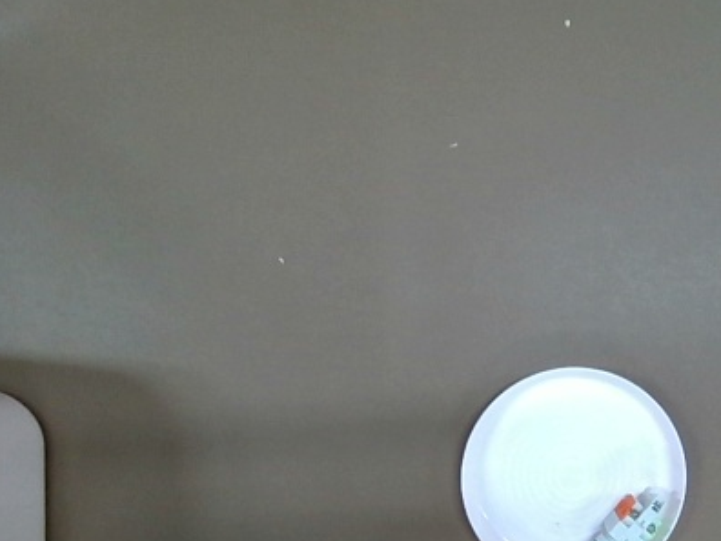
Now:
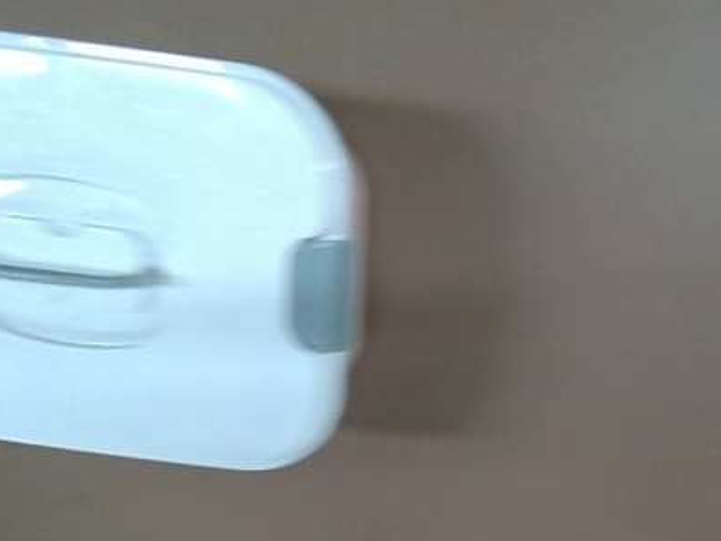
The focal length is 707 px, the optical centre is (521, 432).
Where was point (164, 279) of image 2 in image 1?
out of view
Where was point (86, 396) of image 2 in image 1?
out of view
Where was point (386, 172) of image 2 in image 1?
[67, 421]
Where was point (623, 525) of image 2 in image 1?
out of view
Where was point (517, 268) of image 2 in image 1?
[192, 501]
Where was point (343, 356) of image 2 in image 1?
out of view
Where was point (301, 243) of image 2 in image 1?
out of view
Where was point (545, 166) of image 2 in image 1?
[209, 412]
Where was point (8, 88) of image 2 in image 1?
out of view
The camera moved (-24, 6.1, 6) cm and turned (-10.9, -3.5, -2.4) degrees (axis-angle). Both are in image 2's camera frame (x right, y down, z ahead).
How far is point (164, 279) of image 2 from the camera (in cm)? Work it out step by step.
Same point in image 1: out of view, so can't triangulate
Depth by eye ≈ 42.3 cm
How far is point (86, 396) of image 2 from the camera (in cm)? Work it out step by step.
Same point in image 1: out of view, so can't triangulate
Depth by eye ≈ 45.2 cm
